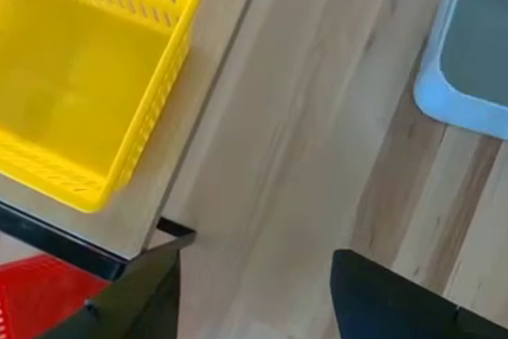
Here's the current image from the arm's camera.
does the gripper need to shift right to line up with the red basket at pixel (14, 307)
No.
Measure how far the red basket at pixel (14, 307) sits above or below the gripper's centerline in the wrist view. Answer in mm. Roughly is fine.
Down 177 millimeters.
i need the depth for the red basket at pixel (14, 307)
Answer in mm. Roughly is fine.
398 millimeters.
